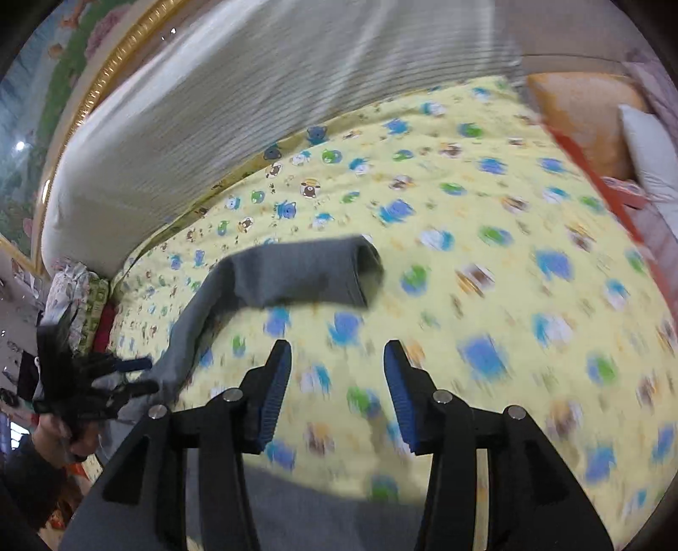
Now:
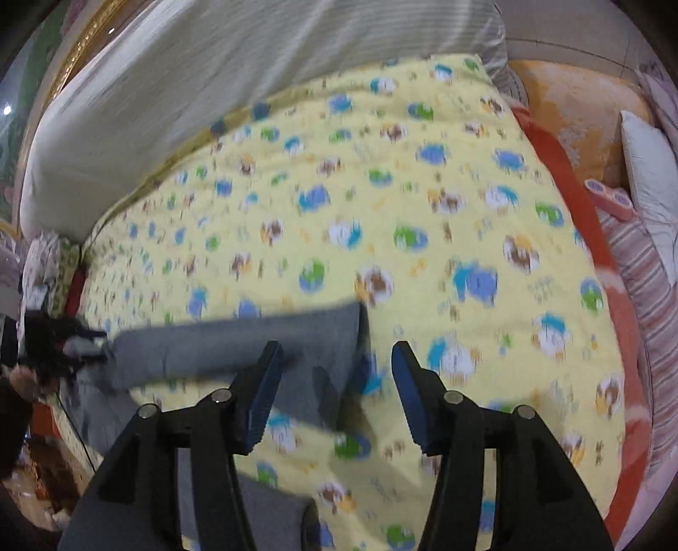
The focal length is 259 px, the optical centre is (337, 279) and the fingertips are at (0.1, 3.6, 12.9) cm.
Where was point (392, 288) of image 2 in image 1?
[492, 278]
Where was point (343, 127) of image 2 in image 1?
[404, 147]
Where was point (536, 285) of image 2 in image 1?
[597, 260]
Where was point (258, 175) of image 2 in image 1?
[325, 195]
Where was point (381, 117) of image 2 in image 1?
[436, 136]
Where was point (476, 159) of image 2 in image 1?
[526, 167]
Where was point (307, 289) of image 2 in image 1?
[413, 292]
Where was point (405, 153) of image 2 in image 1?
[467, 166]
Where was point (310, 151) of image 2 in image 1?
[377, 170]
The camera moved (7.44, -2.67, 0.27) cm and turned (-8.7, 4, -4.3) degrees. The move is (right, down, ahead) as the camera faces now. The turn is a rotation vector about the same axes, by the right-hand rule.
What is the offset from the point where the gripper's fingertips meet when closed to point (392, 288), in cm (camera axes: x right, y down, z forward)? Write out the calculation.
Same point in image 1: (492, 278)
Lens distortion: too large to triangulate
Depth by eye ≈ 19.1 cm
Right of the camera = (x - centre x) · depth / focal length = (392 - 337) · 19.1 / 259 = 4.1 cm
Down from the camera = (y - centre y) · depth / focal length = (288 - 279) · 19.1 / 259 = 0.7 cm
Offset = (right, down, depth) - fingertips = (4.1, 0.7, 19.1) - (0.1, 3.6, 12.9) = (4.0, -2.9, 6.2) cm
Between the fingers? no
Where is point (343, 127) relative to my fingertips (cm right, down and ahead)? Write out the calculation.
Same point in image 1: (404, 147)
Lens distortion: too large to triangulate
Depth by eye ≈ 27.2 cm
Right of the camera ≈ 0.7 cm
Down from the camera ≈ -18.2 cm
Offset = (right, down, depth) - fingertips = (0.7, -18.2, 27.2) - (0.1, 3.6, 12.9) = (0.6, -21.8, 14.3) cm
Between the fingers? no
